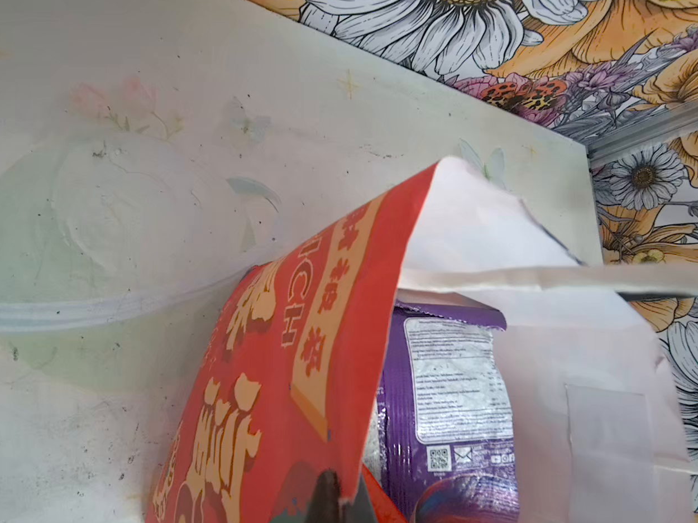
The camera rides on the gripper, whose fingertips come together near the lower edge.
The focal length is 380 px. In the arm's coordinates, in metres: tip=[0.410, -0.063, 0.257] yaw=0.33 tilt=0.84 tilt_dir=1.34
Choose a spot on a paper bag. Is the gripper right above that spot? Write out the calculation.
Paper bag: at (278, 411)
Where the gripper would land: (180, 410)
Error right in the image ≈ -0.006 m (measured in the arm's xy plane; from this camera angle, the point appears right of the landing spot)
Error up in the image ≈ 0.018 m
Image right, in the arm's axes = (cos(yaw), sin(yaw)) = (cos(0.33), sin(0.33)) = (0.946, 0.324)
Image up, in the arm's axes = (-sin(yaw), cos(yaw)) = (-0.324, 0.946)
Move = error right × image right + error up × image up = -0.006 × (0.946, 0.324) + 0.018 × (-0.324, 0.946) = (-0.012, 0.015) m
Target = tip + move = (0.410, -0.063) + (-0.012, 0.015) = (0.398, -0.048) m
Length of the move = √((-0.012)² + 0.015²) = 0.019 m
Lined up (within 0.02 m)? 0.019 < 0.02, so yes
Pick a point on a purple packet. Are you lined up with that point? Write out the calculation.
Purple packet: at (445, 435)
Where the gripper would land: (180, 410)
Error right in the image ≈ 0.095 m
Error up in the image ≈ 0.000 m
Image right, in the arm's axes = (cos(yaw), sin(yaw)) = (cos(0.33), sin(0.33)) = (0.946, 0.324)
Image up, in the arm's axes = (-sin(yaw), cos(yaw)) = (-0.324, 0.946)
Move = error right × image right + error up × image up = 0.095 × (0.946, 0.324) + 0.000 × (-0.324, 0.946) = (0.090, 0.031) m
Target = tip + move = (0.410, -0.063) + (0.090, 0.031) = (0.500, -0.032) m
Length of the move = √(0.090² + 0.031²) = 0.095 m
Lined up (within 0.02 m)? 0.095 ≥ 0.02, so no
